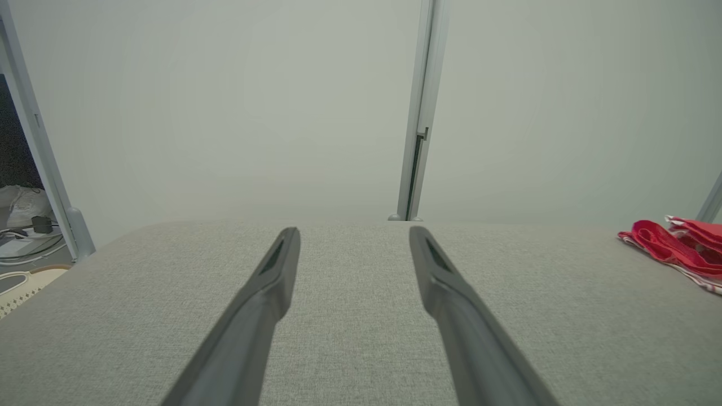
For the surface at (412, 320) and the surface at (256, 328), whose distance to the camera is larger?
the surface at (412, 320)
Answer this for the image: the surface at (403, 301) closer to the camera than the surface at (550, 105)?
yep
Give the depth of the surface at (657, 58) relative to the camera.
0.699 meters
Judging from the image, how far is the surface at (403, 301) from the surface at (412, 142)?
0.573 meters
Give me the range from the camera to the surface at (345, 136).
0.761 meters
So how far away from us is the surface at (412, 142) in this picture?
0.782 meters
